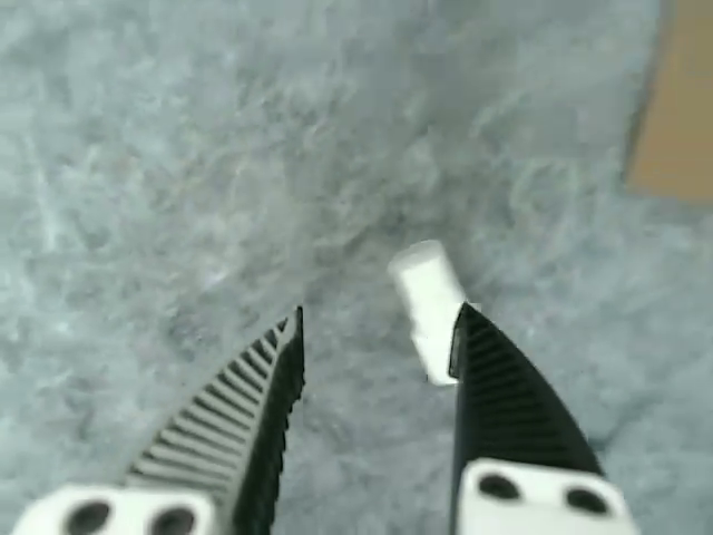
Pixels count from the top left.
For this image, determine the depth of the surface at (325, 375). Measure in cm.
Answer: 16 cm
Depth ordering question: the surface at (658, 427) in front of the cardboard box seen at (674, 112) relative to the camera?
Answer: nope
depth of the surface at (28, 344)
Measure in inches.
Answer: 6 in
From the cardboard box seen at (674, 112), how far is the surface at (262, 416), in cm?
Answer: 15 cm
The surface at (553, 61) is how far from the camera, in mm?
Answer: 157 mm
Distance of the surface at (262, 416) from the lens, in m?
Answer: 0.09 m
